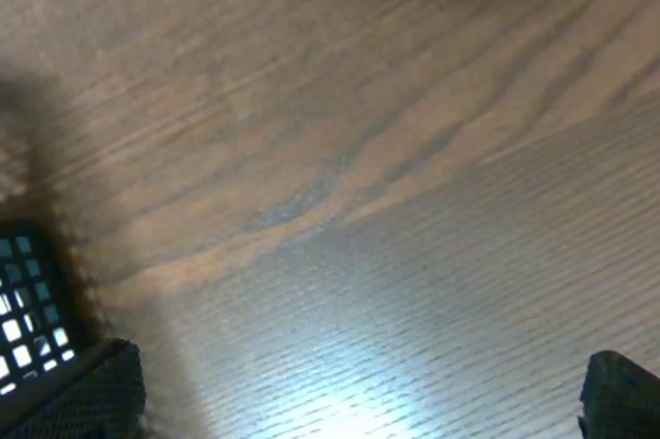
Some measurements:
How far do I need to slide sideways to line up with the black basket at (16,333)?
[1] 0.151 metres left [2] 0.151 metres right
[1] 0.151 metres left
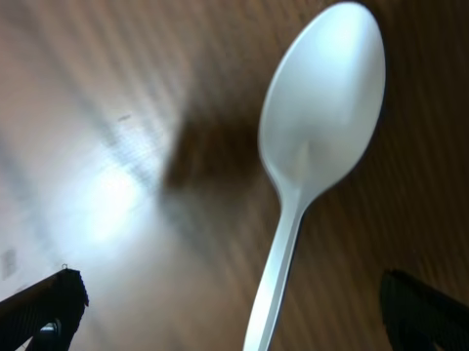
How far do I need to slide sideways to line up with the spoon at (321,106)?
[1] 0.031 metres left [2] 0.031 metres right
[2] 0.031 metres right
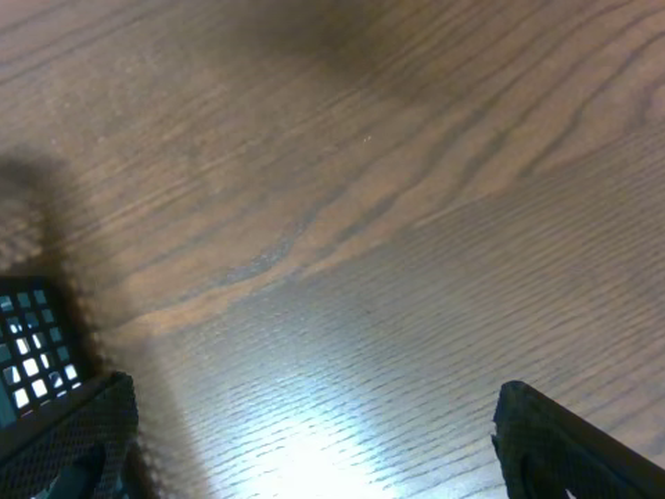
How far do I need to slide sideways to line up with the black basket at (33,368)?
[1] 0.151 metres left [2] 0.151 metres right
[1] 0.151 metres left
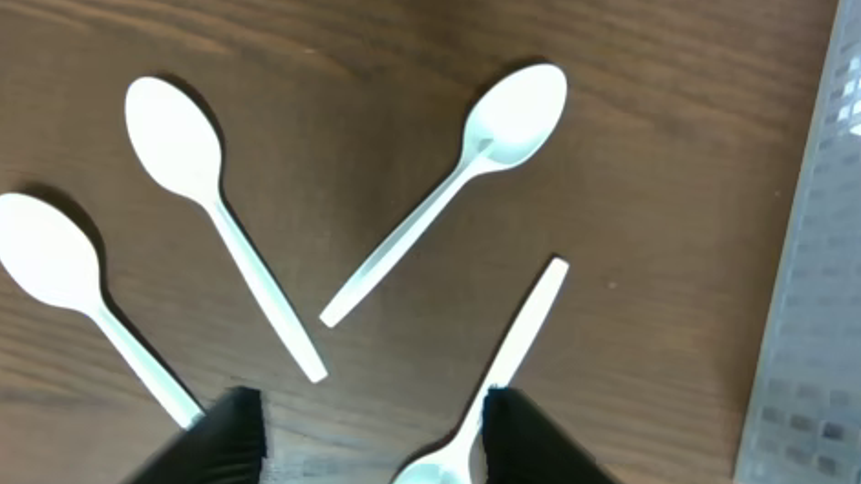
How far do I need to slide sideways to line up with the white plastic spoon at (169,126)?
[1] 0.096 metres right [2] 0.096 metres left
[2] 0.096 metres left
